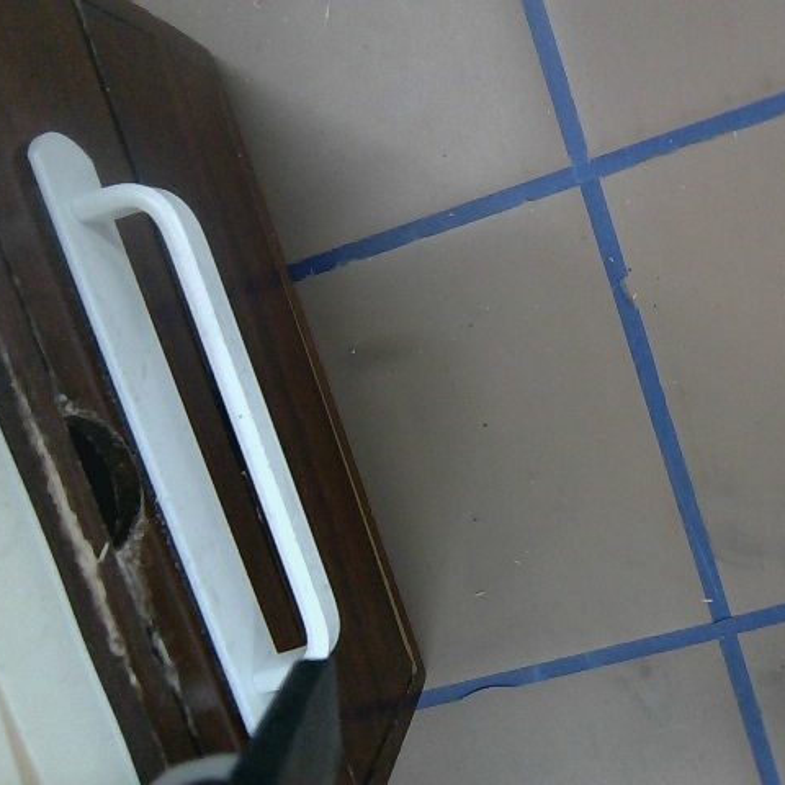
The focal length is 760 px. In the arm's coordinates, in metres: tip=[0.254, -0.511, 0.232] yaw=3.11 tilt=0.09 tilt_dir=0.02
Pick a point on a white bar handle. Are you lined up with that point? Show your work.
White bar handle: pixel (85, 208)
Where the gripper would land: (574, 458)
Error right in the picture ~ -0.142 m
Error up in the picture ~ 0.109 m
Picture right, in the arm's axes = (cos(yaw), sin(yaw)) = (cos(3.11), sin(3.11)) = (-1.000, 0.032)
Picture up, in the arm's axes = (-sin(yaw), cos(yaw)) = (-0.032, -1.000)
Move = error right * picture right + error up * picture up = -0.142 * (-1.000, 0.032) + 0.109 * (-0.032, -1.000) = (0.139, -0.114) m
New position = tip + move = (0.254, -0.511) + (0.139, -0.114) = (0.393, -0.625) m
Length of the move = sqrt(0.139**2 + (-0.114)**2) = 0.180 m
Lined up (within 0.02 m)? 0.180 >= 0.02, so no
